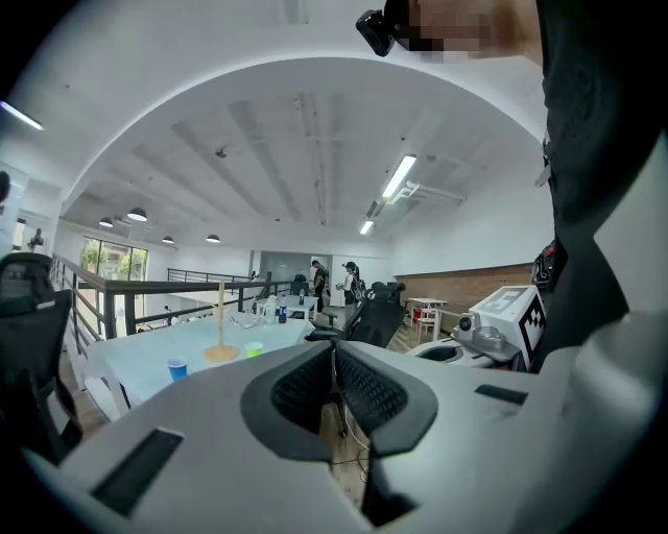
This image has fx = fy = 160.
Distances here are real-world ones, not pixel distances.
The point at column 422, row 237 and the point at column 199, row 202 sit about 25.2 feet from each other.
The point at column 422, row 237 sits 14.6 feet from the camera.
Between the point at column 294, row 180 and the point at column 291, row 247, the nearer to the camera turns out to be the point at column 294, row 180.
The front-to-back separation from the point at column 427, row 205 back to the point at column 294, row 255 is 7.5 feet.
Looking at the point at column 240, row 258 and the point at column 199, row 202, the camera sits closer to the point at column 199, row 202.
